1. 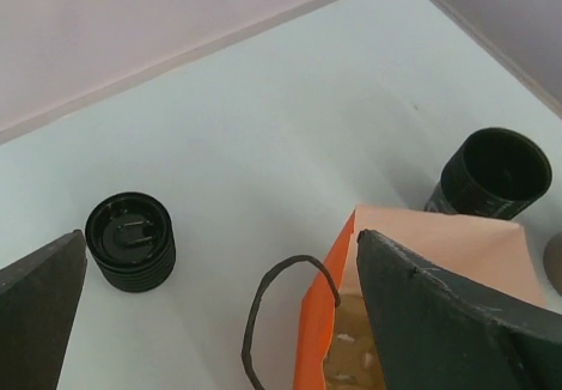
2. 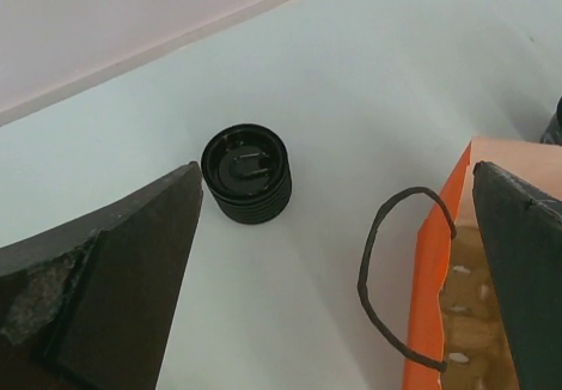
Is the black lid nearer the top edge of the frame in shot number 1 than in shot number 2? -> No
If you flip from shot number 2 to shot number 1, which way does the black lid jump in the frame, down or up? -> Down
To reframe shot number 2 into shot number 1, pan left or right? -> Right
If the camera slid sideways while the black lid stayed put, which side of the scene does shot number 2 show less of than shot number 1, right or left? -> Right
